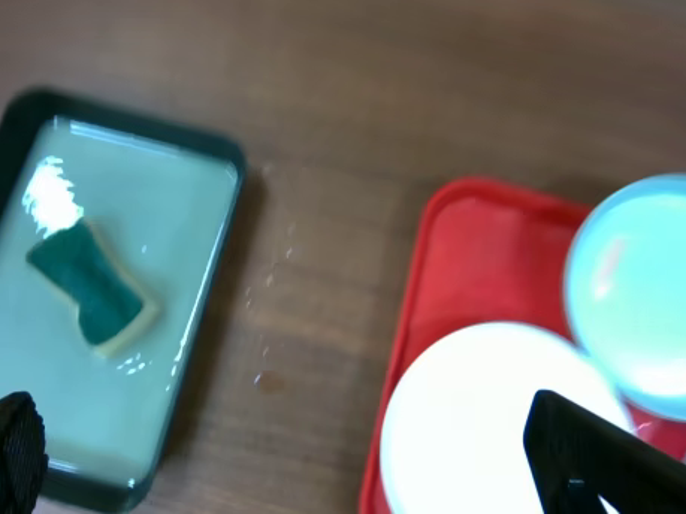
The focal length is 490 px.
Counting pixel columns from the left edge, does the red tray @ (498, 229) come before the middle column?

No

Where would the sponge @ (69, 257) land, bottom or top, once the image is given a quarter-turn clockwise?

Top

